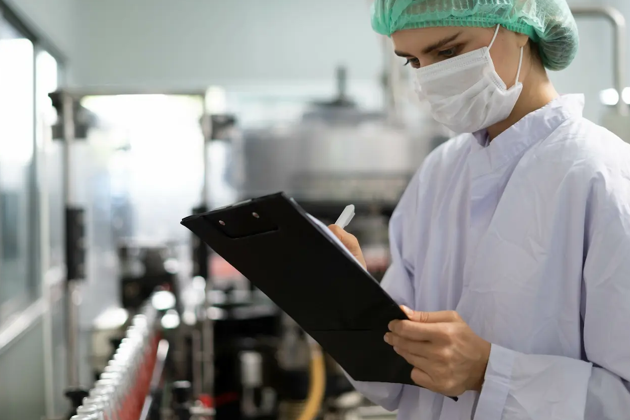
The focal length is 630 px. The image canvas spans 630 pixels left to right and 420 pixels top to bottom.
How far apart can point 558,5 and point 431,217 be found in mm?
378

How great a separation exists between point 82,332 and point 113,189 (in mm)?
998

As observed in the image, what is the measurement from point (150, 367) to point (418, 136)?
5.97 feet

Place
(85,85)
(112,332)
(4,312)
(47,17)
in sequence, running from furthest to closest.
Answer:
(85,85) → (47,17) → (4,312) → (112,332)

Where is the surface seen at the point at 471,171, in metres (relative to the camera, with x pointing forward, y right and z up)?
(0.97, 0.24, 0.06)

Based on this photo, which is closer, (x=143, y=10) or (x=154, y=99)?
(x=154, y=99)

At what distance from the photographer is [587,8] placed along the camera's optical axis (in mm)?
1605

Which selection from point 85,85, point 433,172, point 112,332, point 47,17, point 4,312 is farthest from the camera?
point 85,85

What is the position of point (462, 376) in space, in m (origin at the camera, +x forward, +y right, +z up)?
(0.79, 0.18, -0.21)

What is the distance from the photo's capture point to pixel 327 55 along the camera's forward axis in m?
4.57

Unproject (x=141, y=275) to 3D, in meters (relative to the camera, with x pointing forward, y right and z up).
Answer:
(2.29, -0.63, -0.24)

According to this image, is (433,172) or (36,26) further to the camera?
(36,26)

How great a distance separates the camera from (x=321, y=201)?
2.88 meters

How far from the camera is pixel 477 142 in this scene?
1.02m

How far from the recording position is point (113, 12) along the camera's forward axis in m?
4.35

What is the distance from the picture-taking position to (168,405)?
1.69m

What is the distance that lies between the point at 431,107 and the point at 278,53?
3.69 meters

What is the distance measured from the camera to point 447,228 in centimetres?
102

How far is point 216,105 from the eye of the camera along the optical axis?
4440 millimetres

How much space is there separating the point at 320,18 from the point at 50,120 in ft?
8.51

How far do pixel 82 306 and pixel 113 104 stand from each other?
0.89 m

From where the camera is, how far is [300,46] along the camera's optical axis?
4541 millimetres

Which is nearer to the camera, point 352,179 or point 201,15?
point 352,179
